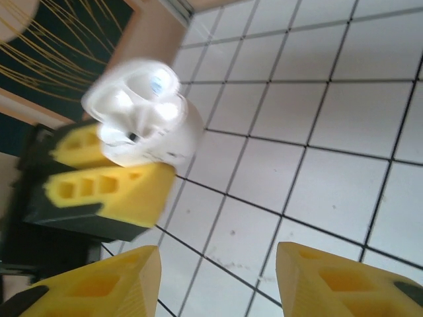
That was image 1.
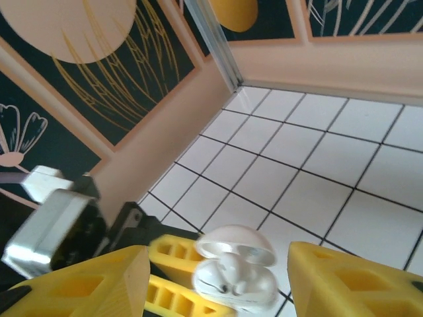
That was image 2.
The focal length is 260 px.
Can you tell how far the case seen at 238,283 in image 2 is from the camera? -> 13.3 cm
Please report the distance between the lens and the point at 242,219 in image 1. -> 37.9 cm
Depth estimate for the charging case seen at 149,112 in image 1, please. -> 11.7 cm
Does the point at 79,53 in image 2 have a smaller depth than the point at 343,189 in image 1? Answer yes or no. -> no
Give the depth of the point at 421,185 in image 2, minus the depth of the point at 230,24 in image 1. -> -18.1 cm
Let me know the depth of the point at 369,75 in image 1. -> 33.5 cm
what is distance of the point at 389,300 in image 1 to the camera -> 5.5 cm
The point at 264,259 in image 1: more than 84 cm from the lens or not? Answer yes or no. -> no
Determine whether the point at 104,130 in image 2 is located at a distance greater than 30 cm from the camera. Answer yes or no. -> yes
